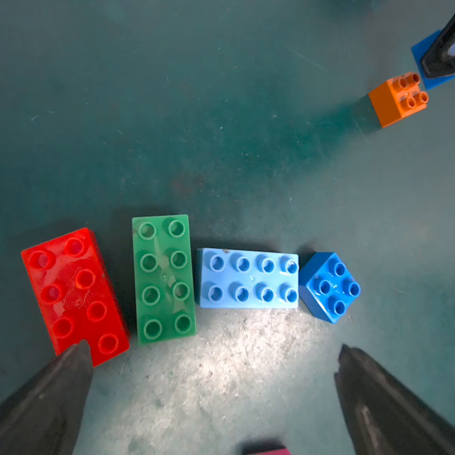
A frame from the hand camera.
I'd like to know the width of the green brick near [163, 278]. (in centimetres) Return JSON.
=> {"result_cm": 3}
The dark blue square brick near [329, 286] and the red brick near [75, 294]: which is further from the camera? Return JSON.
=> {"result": "dark blue square brick"}
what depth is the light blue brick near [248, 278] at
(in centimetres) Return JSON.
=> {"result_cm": 15}
